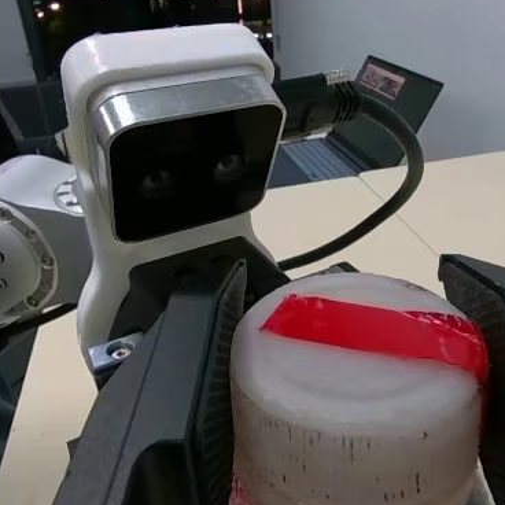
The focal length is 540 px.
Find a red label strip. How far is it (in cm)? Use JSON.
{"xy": [408, 334], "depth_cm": 7.4}
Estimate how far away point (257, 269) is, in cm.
15.1
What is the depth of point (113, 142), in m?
0.107
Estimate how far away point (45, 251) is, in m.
0.219
